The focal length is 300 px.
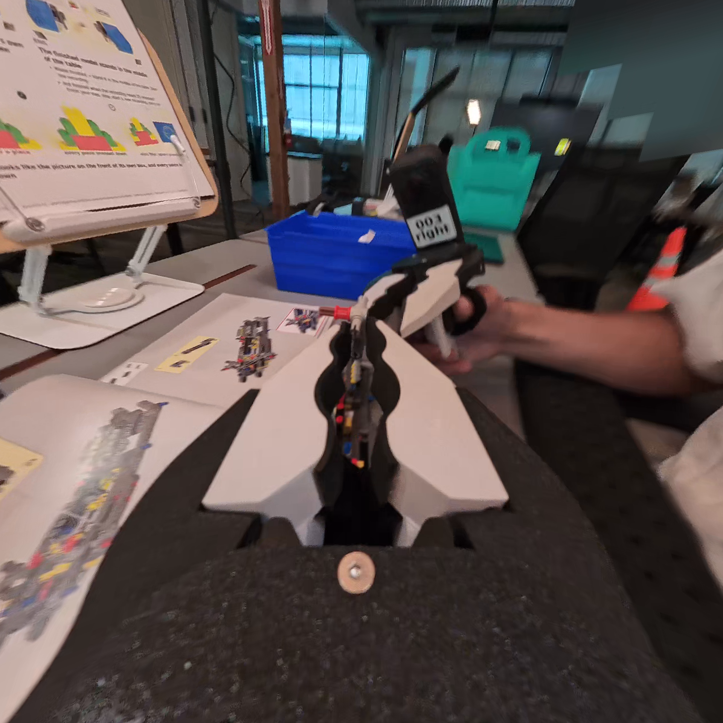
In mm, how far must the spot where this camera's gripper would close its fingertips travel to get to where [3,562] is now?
241

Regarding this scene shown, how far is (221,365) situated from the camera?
34.0 cm

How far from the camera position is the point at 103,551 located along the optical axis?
0.593 ft

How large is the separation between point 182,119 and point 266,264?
259mm

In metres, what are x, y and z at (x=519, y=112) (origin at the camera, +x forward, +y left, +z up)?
(4.970, -2.594, 4.081)

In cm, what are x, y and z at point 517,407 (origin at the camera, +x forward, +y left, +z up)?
(33.3, -17.1, -5.0)

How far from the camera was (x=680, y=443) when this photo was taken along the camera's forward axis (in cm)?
34.4

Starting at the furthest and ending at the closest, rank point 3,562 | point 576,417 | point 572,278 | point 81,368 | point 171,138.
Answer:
point 572,278 > point 171,138 > point 81,368 > point 576,417 > point 3,562

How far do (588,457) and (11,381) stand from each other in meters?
0.539

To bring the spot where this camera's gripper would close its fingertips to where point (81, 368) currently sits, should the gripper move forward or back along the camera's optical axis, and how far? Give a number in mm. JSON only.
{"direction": "forward", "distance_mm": 170}

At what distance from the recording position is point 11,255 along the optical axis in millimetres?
1932

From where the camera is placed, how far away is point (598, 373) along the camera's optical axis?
0.338 m

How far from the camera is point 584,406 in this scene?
0.312m

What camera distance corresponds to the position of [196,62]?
156.20 inches

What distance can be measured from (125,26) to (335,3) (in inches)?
234.11

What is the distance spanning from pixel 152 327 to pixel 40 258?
0.401 ft

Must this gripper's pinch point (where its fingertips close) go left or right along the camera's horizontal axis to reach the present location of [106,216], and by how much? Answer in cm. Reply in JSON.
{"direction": "left", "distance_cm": 27.2}

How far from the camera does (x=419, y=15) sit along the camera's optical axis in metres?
4.555

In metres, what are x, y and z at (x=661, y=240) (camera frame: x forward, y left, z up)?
(3.479, -3.435, 1.388)

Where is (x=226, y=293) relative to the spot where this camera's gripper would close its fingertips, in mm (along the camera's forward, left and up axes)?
(349, 223, 99)

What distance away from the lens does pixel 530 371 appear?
361 mm

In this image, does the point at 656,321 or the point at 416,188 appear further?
the point at 656,321

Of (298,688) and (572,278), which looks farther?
(572,278)

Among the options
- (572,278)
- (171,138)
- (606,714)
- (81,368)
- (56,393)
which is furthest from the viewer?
(572,278)

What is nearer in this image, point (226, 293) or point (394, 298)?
point (394, 298)

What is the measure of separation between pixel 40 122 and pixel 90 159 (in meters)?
0.041

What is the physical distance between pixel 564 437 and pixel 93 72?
624 mm
